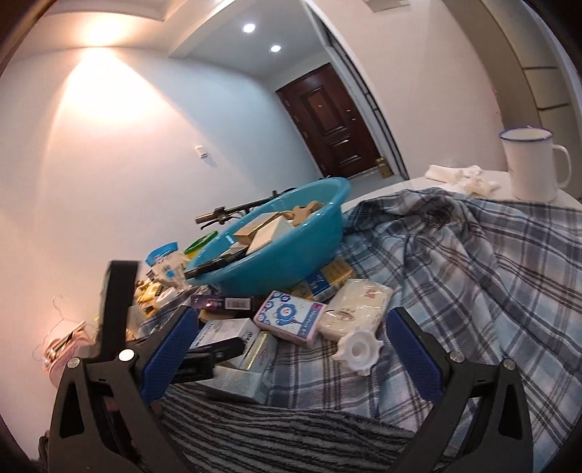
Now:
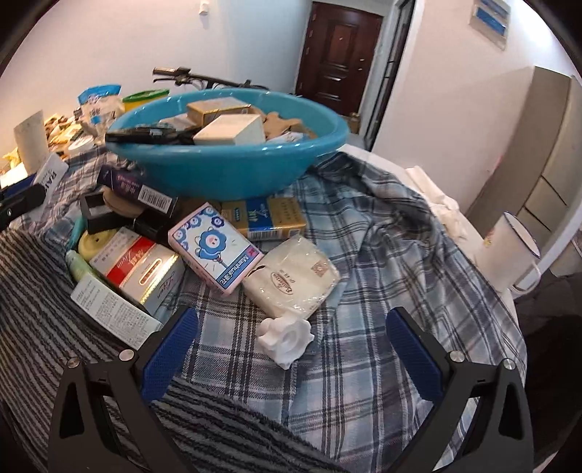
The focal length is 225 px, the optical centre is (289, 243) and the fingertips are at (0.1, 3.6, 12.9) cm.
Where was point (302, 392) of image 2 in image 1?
[387, 389]
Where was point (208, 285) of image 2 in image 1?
[296, 343]
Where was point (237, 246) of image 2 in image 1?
[304, 307]
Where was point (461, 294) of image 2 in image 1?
[507, 233]
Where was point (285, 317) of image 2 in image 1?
[348, 334]
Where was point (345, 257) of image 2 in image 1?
[394, 275]
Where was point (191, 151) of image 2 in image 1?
[247, 259]
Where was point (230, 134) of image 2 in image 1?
[268, 237]
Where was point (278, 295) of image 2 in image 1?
[343, 324]
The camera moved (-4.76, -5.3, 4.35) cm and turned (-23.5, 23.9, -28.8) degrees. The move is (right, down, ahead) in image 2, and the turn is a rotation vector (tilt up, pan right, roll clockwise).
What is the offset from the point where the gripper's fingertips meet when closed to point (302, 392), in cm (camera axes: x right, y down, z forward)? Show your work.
In image 1: (387, 389)
Lens distortion: too large to triangulate
Estimated depth ≈ 13.5 cm
Right of the camera ≈ 0.9 cm
Down from the camera ≈ 10.7 cm
From the fingertips = (right, down, depth) - fingertips = (0.9, 10.7, 13.5) - (0.1, 3.6, 12.9) = (0.8, 7.1, 0.6) cm
Between the fingers? no
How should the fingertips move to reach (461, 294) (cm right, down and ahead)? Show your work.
In image 1: (507, 233)
Lens distortion: too large to triangulate
Estimated depth ≈ 20.1 cm
Right of the camera ≈ 20.2 cm
Down from the camera ≈ 6.1 cm
From the fingertips = (right, down, depth) - fingertips = (20.2, 6.1, 20.1) - (0.1, 3.6, 12.9) = (20.1, 2.5, 7.2) cm
Between the fingers? no
